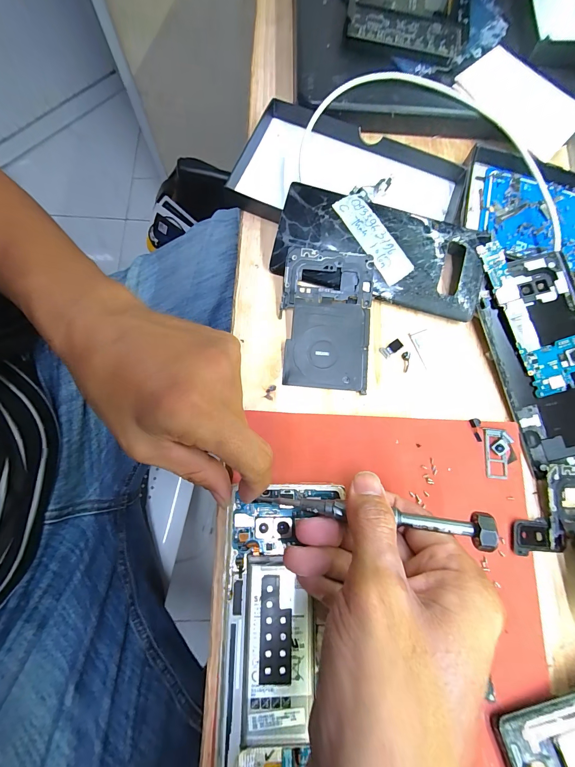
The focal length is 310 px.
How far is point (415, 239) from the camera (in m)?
0.228
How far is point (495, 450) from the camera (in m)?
0.203
